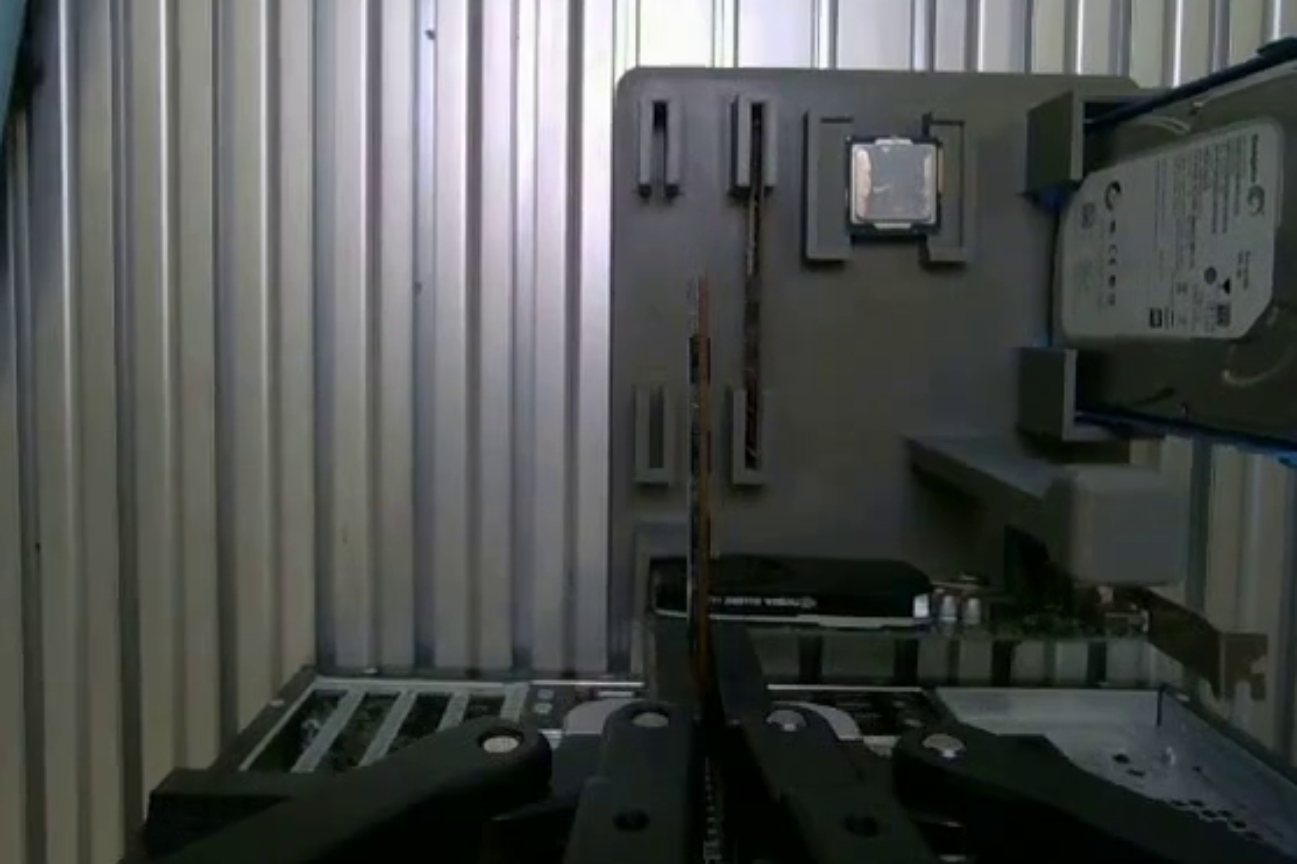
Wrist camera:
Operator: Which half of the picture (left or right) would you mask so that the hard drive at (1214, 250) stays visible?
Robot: left
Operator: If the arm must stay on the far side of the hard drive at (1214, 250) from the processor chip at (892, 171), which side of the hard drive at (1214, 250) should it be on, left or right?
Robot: right
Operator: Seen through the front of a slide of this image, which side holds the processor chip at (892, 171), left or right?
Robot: right
